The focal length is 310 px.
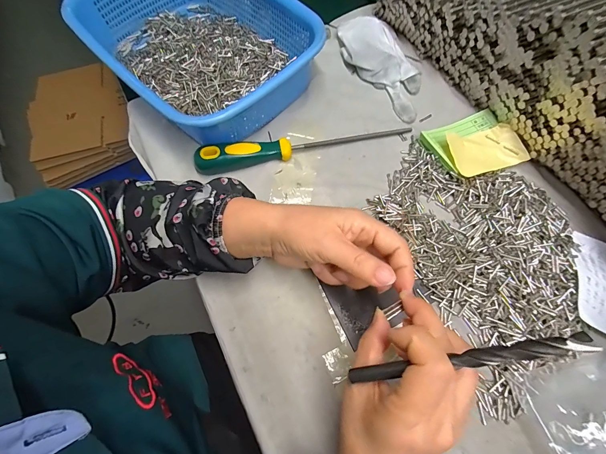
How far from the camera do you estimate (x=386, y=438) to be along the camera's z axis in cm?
17.0

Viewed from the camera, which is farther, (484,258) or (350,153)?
(350,153)

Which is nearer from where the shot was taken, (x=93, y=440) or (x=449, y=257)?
(x=93, y=440)

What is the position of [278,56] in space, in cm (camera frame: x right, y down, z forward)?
(-3.2, -22.2, 40.4)

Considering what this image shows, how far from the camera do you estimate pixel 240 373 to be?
10.89 inches

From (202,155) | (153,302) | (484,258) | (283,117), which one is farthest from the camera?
(153,302)

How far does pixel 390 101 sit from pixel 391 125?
3.4cm

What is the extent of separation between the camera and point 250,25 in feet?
1.41

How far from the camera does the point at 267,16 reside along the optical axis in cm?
40.4

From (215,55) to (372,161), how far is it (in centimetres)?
24.2

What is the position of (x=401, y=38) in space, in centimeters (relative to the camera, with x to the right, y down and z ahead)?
(13.8, -26.3, 43.2)

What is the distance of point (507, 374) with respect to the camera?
0.26 metres

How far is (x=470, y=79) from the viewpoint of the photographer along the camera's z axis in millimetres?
372

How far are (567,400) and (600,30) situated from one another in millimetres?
289

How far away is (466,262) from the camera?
0.30 m

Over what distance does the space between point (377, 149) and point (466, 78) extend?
142 millimetres

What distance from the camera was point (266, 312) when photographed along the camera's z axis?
0.29 m

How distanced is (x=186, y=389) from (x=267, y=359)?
0.468 feet

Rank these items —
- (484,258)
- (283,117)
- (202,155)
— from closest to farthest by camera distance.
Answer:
(484,258) < (202,155) < (283,117)

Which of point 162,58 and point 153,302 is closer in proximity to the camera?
point 162,58

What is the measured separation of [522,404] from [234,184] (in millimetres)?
313

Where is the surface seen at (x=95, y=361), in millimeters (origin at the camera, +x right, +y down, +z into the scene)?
(-147, 95, 218)

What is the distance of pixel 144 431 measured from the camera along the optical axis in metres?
0.22
